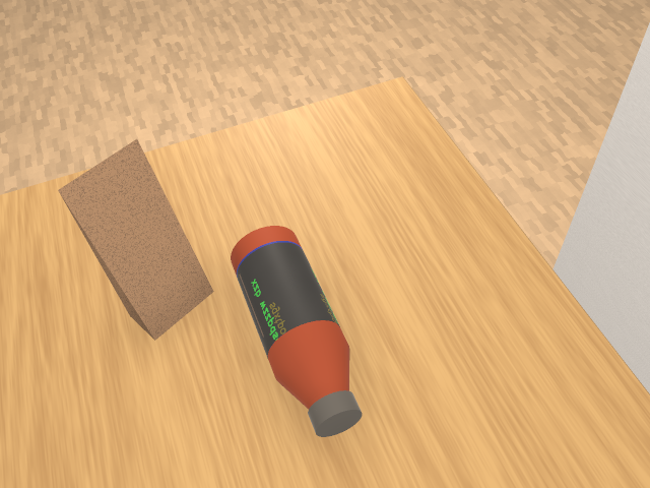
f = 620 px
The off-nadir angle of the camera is 38 deg.
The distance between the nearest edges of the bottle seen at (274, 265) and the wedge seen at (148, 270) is 21 mm.
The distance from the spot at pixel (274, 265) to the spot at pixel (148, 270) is 85 mm.
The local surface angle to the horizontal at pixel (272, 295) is 22 deg.
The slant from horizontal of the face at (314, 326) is 16 deg.
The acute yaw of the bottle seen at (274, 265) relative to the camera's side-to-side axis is 68 deg.
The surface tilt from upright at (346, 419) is 0 deg.
